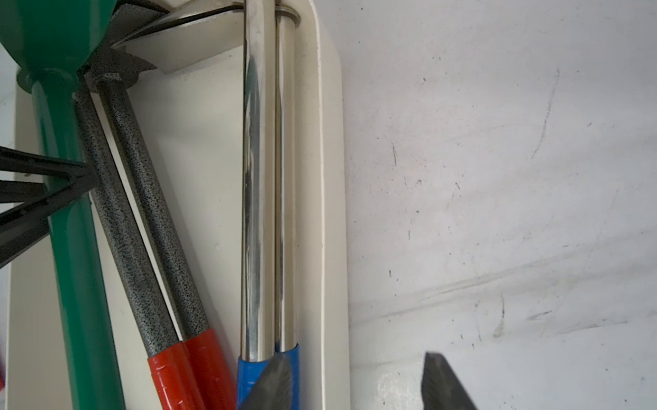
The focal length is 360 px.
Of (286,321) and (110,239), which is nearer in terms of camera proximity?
(286,321)

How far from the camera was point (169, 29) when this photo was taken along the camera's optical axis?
271 mm

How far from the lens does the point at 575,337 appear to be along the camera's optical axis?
23.8 cm

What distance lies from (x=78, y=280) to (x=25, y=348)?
5.44 inches

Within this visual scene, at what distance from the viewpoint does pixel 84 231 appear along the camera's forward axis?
0.761ft

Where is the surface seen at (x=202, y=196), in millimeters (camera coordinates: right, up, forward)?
(-111, 9, 327)

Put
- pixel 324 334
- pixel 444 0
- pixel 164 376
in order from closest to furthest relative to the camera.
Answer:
pixel 324 334, pixel 444 0, pixel 164 376

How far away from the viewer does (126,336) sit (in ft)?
1.163

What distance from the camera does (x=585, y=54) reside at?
23.0 centimetres

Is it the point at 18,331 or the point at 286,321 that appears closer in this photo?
the point at 286,321

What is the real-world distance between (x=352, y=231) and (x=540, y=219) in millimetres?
138

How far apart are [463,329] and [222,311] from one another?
0.647ft

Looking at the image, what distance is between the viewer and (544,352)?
0.245 m

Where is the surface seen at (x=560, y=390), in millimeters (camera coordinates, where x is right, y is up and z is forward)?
(160, -118, 242)

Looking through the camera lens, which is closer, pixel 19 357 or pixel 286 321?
pixel 286 321

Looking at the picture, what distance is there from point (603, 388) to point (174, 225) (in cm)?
35.2

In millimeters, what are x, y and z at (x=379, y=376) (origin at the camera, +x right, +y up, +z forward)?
(40, -121, 283)

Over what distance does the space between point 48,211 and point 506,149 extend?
29.5 cm

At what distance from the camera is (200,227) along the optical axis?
0.328 metres

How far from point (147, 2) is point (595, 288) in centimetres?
36.6

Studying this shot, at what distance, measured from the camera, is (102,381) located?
0.215 m

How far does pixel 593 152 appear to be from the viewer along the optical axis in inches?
9.07

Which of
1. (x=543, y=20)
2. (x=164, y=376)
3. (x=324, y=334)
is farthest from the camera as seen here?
(x=164, y=376)
